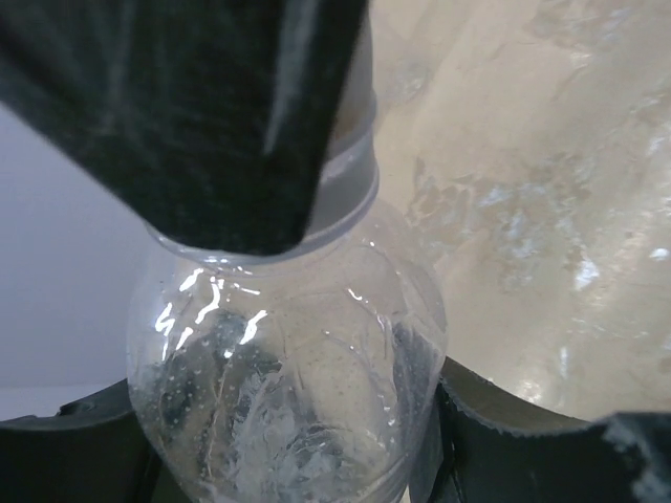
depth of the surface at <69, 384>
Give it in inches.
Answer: 29.9 in
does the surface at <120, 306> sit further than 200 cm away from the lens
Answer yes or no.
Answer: no
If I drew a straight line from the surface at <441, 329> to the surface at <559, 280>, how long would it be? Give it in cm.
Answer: 11.0 cm
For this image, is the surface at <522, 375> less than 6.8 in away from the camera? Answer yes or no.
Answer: no
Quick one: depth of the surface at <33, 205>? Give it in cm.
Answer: 59.1 cm
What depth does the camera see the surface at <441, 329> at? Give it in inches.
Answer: 15.0 in
